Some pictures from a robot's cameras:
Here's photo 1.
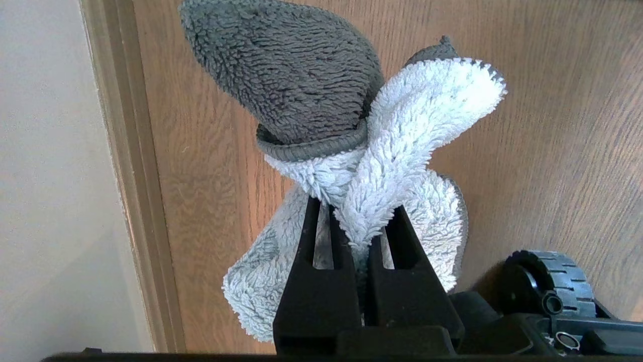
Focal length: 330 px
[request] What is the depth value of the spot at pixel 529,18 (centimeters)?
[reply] 40.1 cm
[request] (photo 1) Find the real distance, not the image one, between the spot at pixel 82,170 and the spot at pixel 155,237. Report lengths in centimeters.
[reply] 16.8 cm
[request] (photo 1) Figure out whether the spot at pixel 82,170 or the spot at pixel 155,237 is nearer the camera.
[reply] The spot at pixel 82,170
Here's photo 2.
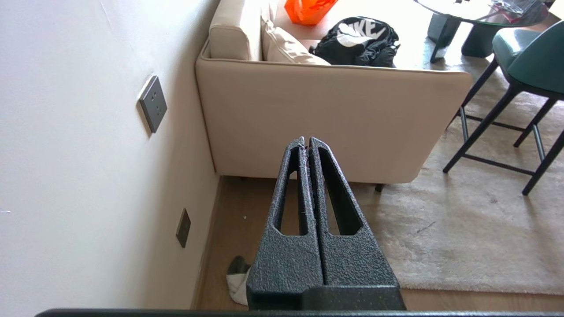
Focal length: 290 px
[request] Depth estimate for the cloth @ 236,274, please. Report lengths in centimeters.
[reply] 104.8 cm
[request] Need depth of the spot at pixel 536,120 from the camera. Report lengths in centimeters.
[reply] 144.2 cm
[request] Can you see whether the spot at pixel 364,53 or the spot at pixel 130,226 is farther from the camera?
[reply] The spot at pixel 364,53
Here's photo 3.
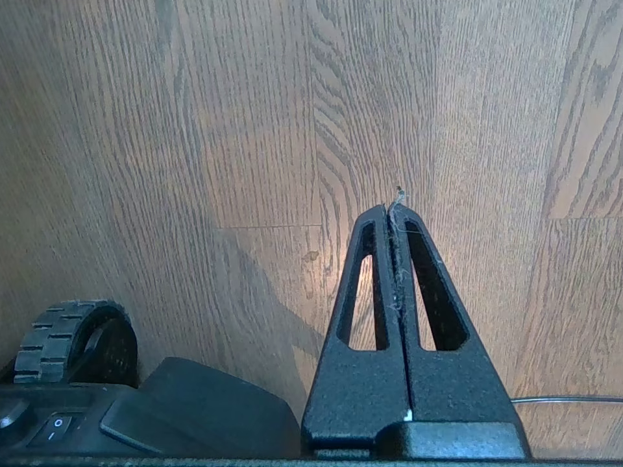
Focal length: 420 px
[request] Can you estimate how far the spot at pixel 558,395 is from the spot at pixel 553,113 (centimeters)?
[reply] 37.6 cm
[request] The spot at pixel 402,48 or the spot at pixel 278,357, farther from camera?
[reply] The spot at pixel 278,357
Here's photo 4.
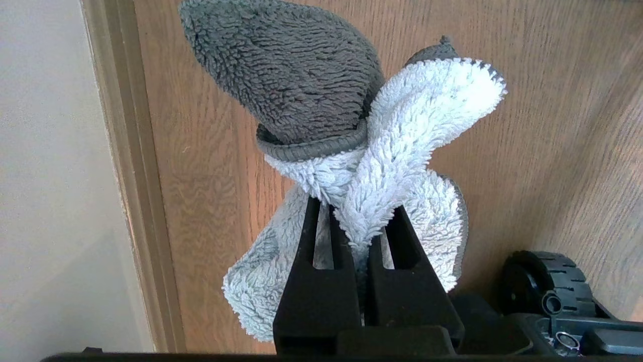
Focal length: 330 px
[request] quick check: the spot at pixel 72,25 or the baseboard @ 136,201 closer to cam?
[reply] The spot at pixel 72,25
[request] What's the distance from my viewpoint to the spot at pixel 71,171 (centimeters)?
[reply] 33.9 cm
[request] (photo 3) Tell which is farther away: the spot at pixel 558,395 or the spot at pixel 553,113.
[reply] The spot at pixel 558,395
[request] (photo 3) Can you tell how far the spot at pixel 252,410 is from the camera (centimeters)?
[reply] 50.0 cm
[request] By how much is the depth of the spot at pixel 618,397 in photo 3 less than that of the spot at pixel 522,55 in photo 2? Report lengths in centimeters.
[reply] 50.4 cm
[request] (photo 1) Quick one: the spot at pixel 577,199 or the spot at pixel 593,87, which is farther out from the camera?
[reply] The spot at pixel 577,199
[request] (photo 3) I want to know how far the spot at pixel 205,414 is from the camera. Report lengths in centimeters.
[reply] 46.4 cm
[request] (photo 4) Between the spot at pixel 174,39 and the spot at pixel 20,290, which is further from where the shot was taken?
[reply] The spot at pixel 174,39
